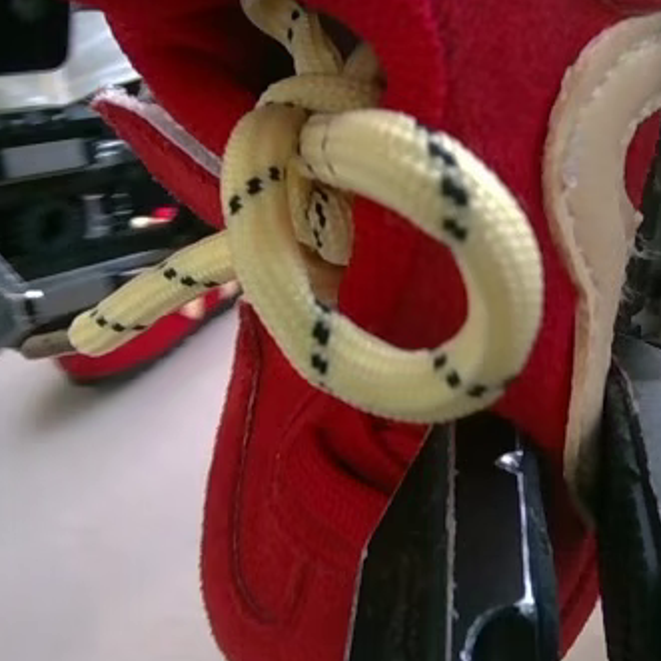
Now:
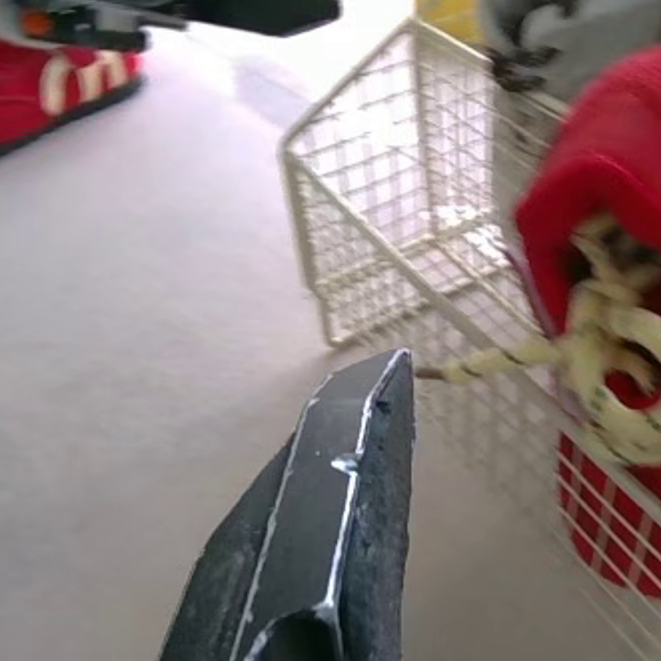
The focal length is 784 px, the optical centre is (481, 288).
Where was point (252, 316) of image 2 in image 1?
hidden
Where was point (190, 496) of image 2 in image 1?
out of view
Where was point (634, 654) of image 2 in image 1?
out of view
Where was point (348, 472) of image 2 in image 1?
on the gripper
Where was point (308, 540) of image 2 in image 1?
on the gripper
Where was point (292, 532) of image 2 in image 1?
on the gripper
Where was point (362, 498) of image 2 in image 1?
on the gripper
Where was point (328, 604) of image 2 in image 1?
on the gripper
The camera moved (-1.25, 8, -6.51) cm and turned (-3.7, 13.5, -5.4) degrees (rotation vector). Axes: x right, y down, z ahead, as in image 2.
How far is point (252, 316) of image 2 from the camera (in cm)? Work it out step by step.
Same point in image 1: hidden, so can't triangulate
Depth ≈ 37.5 cm
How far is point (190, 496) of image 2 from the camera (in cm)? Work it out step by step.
Same point in image 1: out of view, so can't triangulate
Depth ≈ 30.3 cm
